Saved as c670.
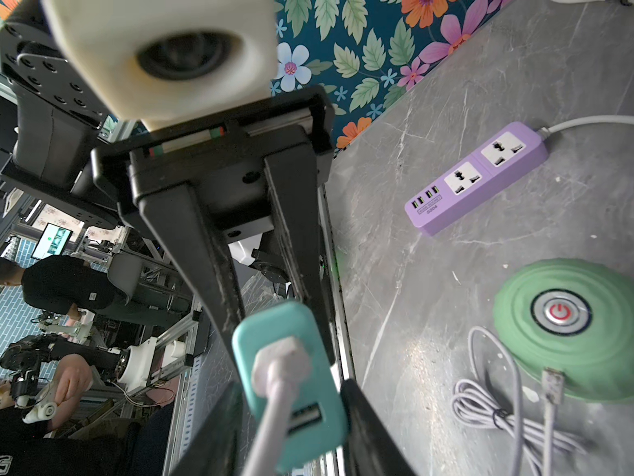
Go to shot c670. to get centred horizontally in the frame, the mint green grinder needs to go left.
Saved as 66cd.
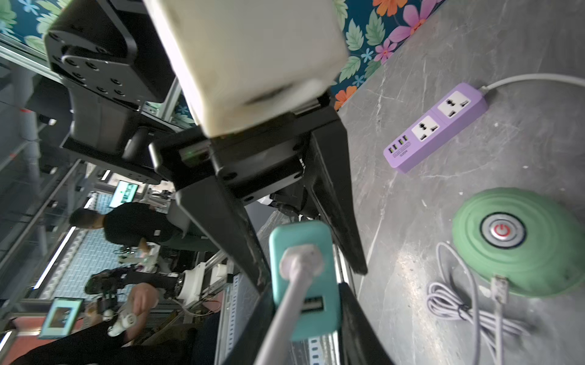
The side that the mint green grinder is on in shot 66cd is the right.
